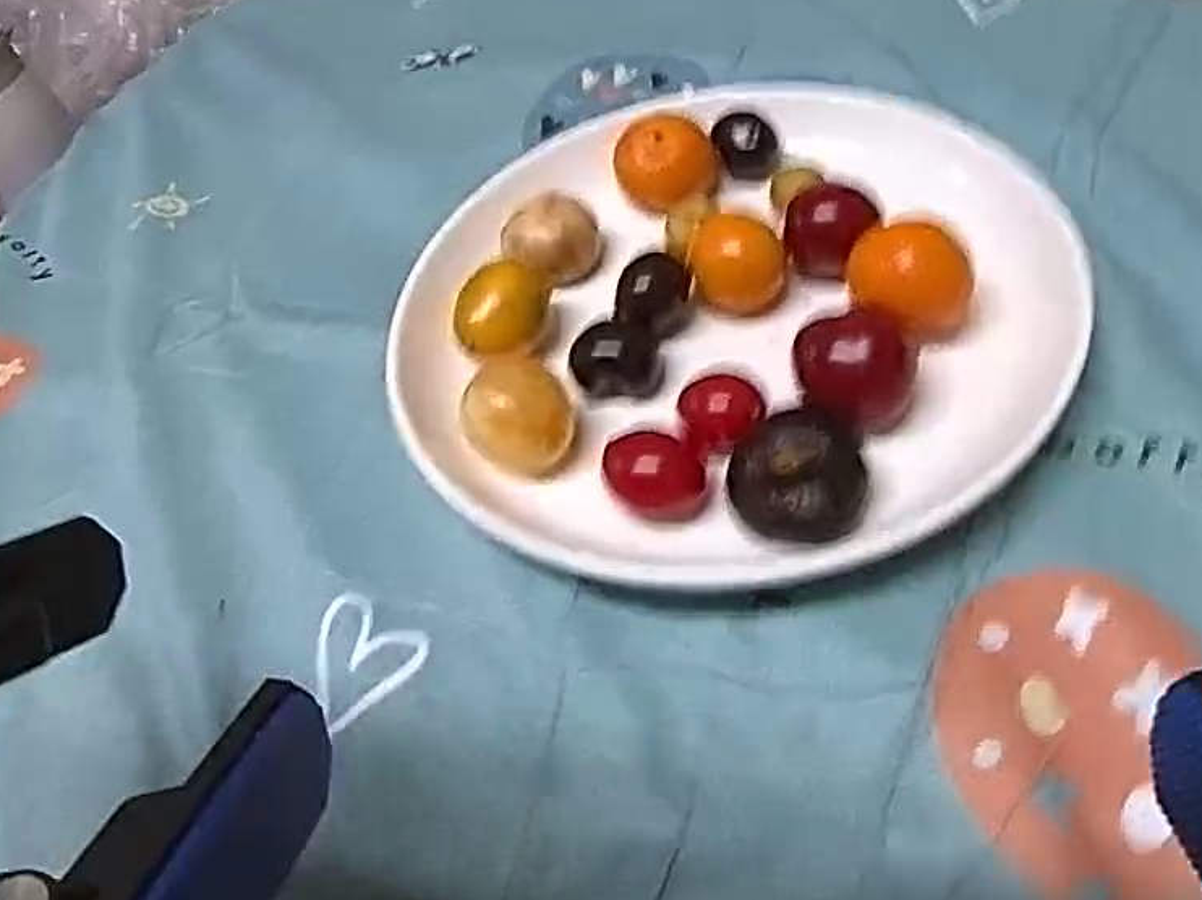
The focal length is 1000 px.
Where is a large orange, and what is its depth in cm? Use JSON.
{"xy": [907, 271], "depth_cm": 33.5}
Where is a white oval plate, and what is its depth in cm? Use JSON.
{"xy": [988, 394], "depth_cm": 33.7}
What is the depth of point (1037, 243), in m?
0.363
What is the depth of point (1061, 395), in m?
0.301
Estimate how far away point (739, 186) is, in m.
0.431
